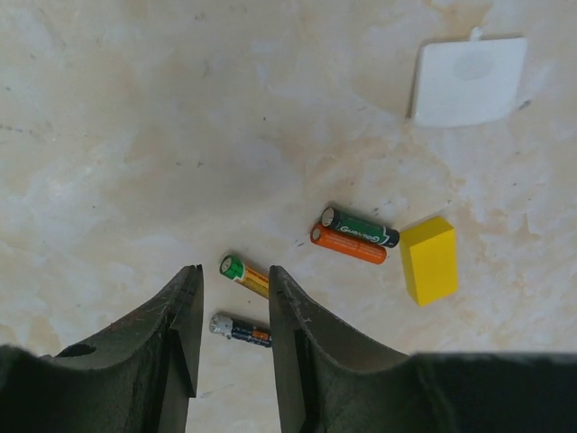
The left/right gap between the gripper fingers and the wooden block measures four inches to the right.
